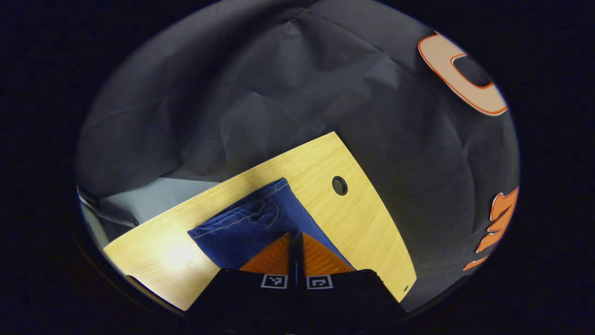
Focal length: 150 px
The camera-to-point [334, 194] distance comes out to 36.9 cm.
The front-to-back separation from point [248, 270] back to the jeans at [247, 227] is 13.9 cm.
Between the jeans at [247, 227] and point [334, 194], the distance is 23.9 cm.
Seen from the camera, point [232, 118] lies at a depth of 58.6 cm.
